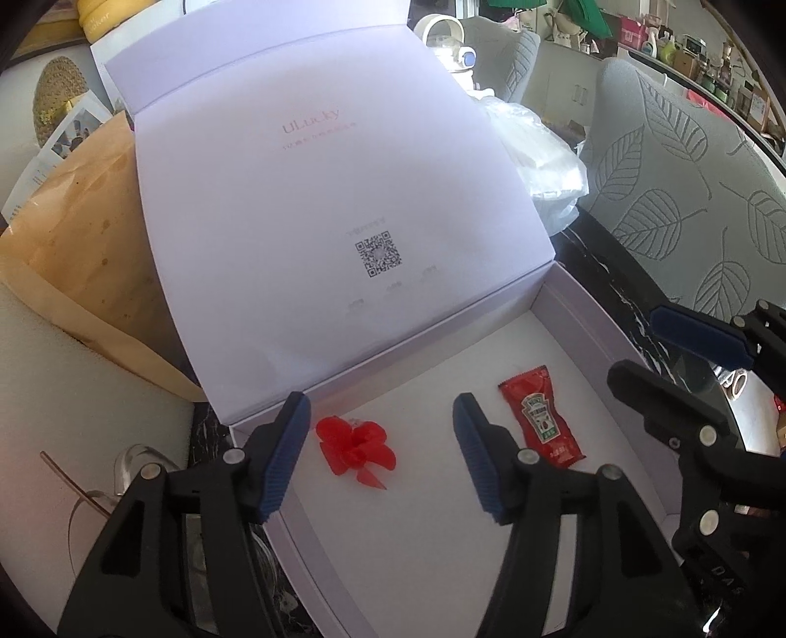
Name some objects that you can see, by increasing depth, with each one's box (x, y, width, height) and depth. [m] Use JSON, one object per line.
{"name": "white cardboard box", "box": [108, 0, 572, 638], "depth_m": 0.144}
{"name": "red flower", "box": [316, 416, 80, 73], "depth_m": 0.150}
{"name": "white plastic bag", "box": [479, 97, 110, 139], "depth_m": 0.172}
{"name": "red ketchup packet", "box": [499, 366, 86, 102], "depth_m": 0.174}

